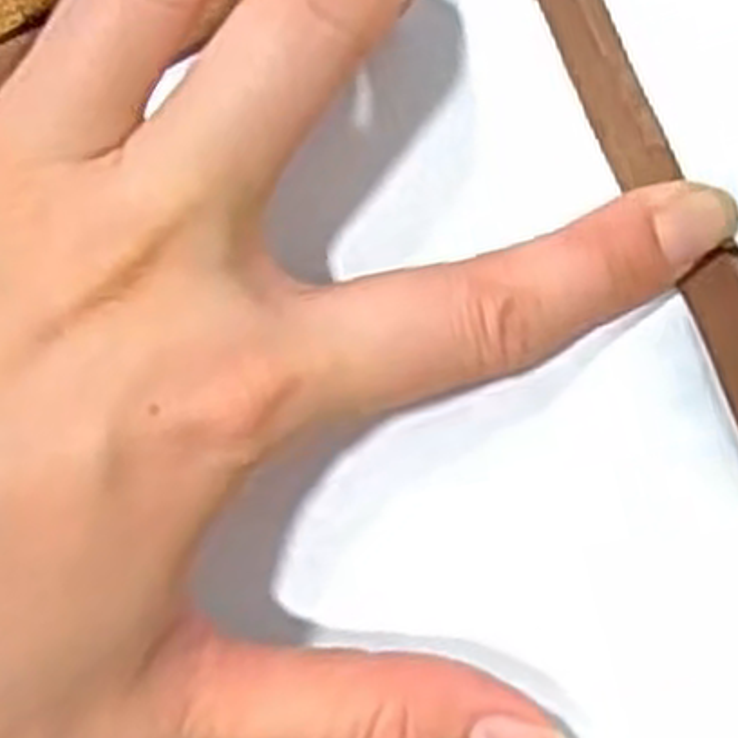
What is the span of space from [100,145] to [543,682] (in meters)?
0.12

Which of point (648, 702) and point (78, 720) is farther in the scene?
point (648, 702)

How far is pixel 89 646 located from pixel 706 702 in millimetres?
109

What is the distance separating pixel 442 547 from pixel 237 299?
70mm

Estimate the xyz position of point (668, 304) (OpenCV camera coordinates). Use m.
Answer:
(0.049, -0.011, 0.238)

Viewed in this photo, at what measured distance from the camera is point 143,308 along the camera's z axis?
0.614 ft

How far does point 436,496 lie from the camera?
9.53 inches

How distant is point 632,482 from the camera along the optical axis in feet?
0.79

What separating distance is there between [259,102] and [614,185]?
0.07 metres

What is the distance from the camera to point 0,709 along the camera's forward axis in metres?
0.18

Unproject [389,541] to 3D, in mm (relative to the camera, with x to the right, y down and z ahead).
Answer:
(3, 29, 242)

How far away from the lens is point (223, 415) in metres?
0.19

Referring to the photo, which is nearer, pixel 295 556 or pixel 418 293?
pixel 418 293

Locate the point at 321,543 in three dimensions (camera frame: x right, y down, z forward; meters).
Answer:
(-0.008, 0.030, 0.242)

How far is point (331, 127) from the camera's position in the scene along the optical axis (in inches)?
9.32

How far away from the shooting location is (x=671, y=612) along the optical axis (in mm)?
241

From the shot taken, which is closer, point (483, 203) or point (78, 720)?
point (78, 720)

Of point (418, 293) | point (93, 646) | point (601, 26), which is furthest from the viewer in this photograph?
point (601, 26)

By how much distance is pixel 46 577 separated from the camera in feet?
0.58

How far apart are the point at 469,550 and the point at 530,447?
0.02 metres

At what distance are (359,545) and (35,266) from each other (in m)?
0.08

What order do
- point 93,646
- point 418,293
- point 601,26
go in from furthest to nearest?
1. point 601,26
2. point 418,293
3. point 93,646

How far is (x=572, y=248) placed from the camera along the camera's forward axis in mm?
222
